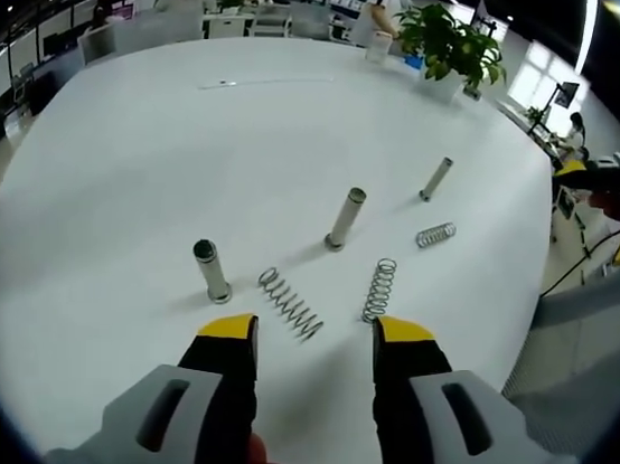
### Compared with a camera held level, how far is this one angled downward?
~53°

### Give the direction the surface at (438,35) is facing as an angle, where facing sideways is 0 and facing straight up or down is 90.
~7°

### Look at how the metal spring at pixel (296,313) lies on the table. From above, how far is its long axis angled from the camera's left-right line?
~52°

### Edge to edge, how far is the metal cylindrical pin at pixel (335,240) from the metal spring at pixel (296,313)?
~4.6 centimetres

